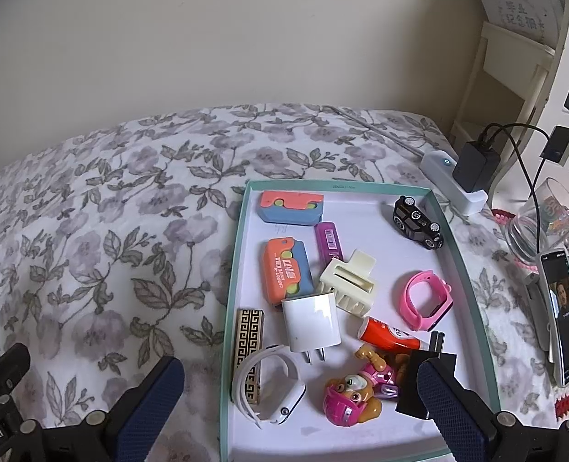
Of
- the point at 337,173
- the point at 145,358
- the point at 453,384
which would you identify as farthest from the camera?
the point at 337,173

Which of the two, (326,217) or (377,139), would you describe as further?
(377,139)

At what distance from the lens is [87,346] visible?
0.221 m

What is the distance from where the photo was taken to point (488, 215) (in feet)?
1.113

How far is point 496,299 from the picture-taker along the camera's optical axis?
247 millimetres

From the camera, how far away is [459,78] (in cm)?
47.6

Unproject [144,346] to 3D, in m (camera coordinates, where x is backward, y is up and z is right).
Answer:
(-0.225, -0.103, -0.135)

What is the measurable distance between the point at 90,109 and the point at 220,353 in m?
0.677

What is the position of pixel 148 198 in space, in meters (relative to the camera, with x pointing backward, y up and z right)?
(-0.361, 0.052, -0.189)

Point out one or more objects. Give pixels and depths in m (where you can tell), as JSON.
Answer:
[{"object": "glass jar", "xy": [542, 227]}, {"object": "white smartwatch", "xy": [270, 387], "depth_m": 0.201}, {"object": "teal-rimmed tray", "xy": [232, 319], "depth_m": 0.221}, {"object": "black toy car", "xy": [418, 223], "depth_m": 0.283}, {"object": "pink watch", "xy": [423, 299], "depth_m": 0.251}, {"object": "pink toy pup", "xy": [351, 396], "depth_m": 0.165}]

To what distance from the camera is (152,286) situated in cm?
26.9

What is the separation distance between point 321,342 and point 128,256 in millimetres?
242

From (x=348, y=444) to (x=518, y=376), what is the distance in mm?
199

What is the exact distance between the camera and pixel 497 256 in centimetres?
28.8

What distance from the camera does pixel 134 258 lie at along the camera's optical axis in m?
0.294

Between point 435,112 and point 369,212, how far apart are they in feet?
1.373

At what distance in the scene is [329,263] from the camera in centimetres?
24.2

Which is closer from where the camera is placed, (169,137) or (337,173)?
(337,173)
